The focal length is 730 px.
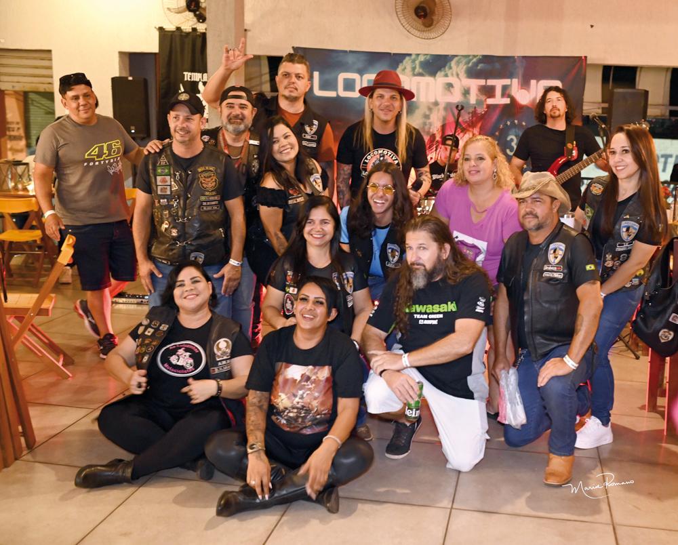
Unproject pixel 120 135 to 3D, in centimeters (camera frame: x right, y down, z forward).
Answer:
(-155, -97, 515)

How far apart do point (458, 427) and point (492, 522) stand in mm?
565

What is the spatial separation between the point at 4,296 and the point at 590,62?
23.0 ft

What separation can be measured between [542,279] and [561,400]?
1.87 ft

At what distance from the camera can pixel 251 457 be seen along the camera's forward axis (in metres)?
3.04

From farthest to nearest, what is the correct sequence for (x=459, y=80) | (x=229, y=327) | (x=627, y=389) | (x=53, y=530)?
(x=459, y=80) > (x=627, y=389) > (x=229, y=327) > (x=53, y=530)

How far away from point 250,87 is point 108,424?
670 cm

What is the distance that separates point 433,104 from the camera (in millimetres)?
8414

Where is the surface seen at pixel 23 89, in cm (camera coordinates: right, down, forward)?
(-434, -251, 1000)

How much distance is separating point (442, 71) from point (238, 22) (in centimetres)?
253

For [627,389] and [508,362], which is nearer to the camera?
[508,362]

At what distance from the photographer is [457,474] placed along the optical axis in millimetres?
3412

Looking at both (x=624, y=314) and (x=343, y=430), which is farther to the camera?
(x=624, y=314)

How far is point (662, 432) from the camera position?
3.92 m

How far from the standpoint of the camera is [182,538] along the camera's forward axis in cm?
282

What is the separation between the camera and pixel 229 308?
436cm

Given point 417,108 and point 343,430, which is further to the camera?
point 417,108

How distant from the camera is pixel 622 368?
5102 mm

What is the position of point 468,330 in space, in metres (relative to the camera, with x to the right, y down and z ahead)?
(0.61, 0.27, 3.40)

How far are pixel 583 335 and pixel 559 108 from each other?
277 centimetres

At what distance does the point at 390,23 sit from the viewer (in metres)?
8.85

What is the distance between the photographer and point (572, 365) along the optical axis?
3.29 metres

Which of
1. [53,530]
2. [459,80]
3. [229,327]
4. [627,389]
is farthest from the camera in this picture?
[459,80]
